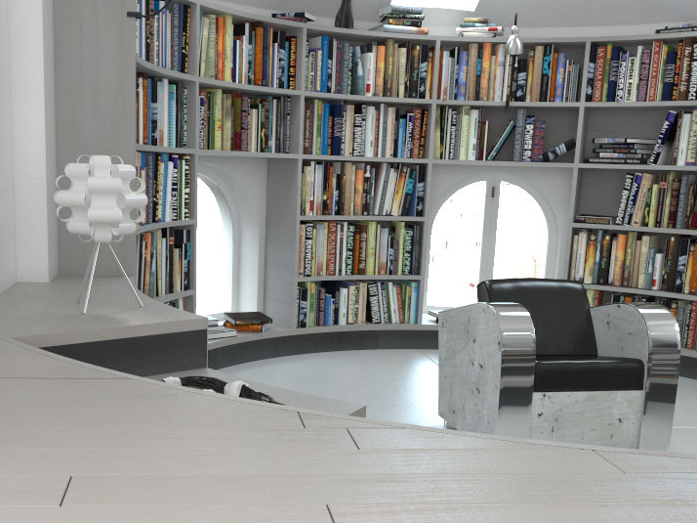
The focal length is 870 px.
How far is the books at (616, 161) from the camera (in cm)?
561.0
